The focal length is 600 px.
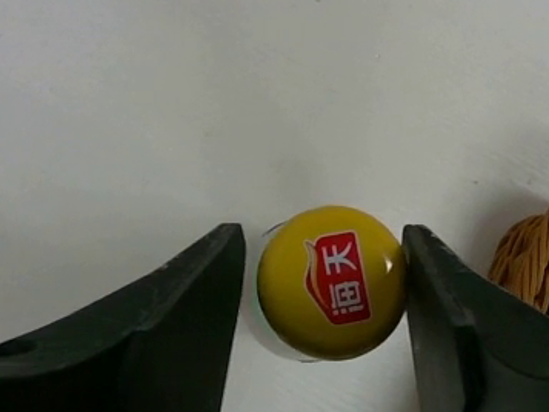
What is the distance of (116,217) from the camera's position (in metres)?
0.321

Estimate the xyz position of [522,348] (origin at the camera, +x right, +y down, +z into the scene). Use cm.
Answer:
(3.0, 1.7, 7.1)

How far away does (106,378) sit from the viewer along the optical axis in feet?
0.236

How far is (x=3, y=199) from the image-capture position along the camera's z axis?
0.322 m

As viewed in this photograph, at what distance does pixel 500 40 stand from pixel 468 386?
313mm

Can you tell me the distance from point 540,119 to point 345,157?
118 mm

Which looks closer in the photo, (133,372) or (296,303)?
(133,372)

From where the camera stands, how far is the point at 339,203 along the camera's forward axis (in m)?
0.323

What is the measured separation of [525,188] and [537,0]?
118 millimetres

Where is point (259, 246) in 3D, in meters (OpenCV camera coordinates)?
(-0.007, 0.021, 0.320)

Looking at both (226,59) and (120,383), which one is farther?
(226,59)

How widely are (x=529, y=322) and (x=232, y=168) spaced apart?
0.253 m

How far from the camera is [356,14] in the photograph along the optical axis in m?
0.340

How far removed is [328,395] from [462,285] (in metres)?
0.225

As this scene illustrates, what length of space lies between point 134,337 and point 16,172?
0.269 metres

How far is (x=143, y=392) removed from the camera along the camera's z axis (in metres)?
0.084

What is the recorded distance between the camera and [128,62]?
334 millimetres

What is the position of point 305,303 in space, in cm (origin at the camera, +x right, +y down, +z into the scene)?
(0.7, 2.0, 12.6)

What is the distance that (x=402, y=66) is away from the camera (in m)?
0.335

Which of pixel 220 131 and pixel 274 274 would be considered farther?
pixel 220 131

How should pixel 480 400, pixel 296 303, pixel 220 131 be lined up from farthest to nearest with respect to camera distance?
pixel 220 131 → pixel 296 303 → pixel 480 400

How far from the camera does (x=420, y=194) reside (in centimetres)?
32.4

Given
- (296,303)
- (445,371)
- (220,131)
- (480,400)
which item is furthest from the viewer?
(220,131)
